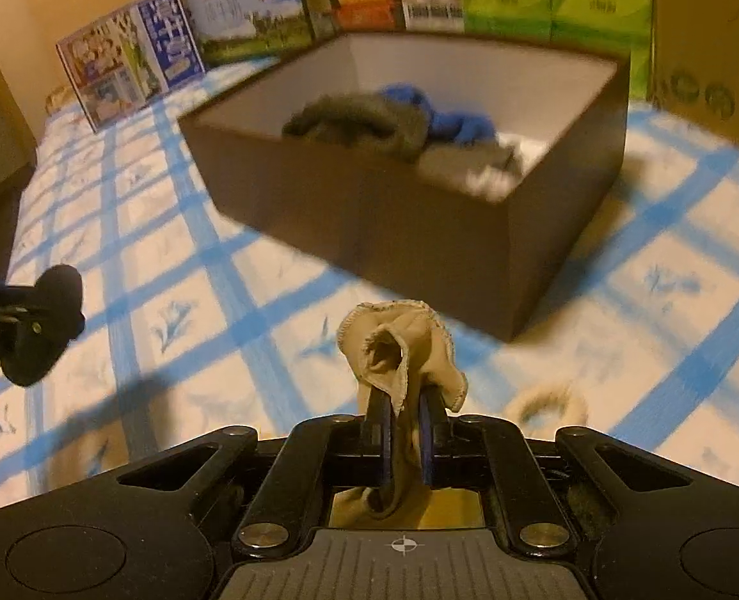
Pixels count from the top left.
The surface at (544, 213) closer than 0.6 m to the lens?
yes
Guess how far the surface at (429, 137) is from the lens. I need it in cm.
44.2 cm
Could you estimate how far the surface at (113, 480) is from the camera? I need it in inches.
2.6 in
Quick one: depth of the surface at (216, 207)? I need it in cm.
47.4 cm
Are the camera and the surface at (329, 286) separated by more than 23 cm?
yes
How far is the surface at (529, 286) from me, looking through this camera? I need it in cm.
28.4 cm
